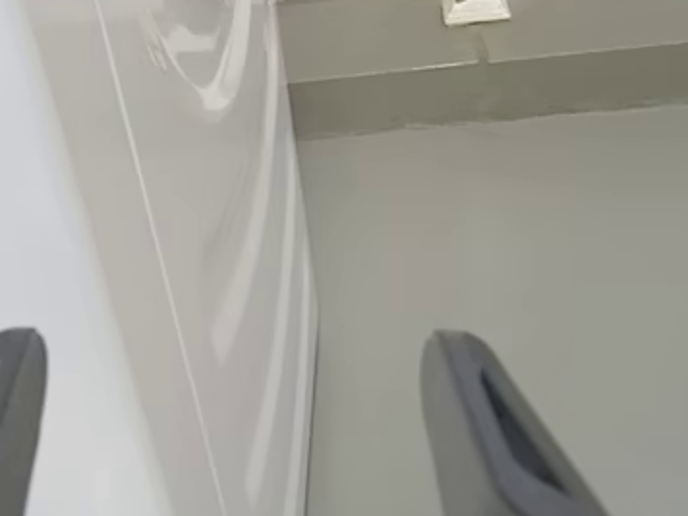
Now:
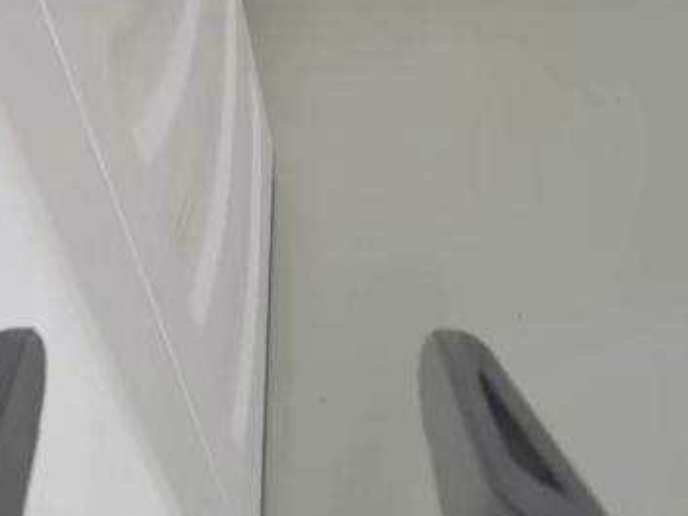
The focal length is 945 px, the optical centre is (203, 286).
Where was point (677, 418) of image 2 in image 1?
out of view
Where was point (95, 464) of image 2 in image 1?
out of view
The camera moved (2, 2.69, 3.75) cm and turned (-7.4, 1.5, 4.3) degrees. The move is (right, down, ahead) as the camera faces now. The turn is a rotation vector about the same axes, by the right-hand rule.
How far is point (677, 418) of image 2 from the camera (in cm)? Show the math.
In image 1: out of view, so can't triangulate
Depth by eye ≈ 56.2 cm
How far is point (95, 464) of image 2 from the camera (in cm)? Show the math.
In image 1: out of view, so can't triangulate
Depth by eye ≈ 35.9 cm
